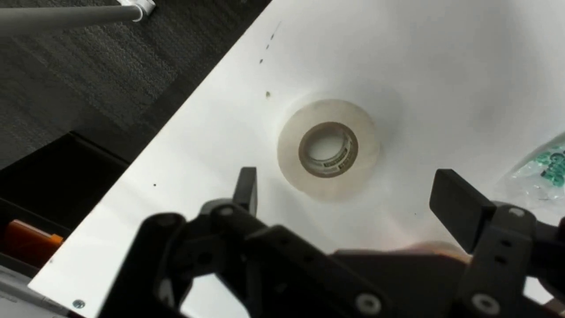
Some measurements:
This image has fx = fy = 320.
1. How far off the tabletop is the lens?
17.5 centimetres
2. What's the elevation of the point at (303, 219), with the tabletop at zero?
0.0 centimetres
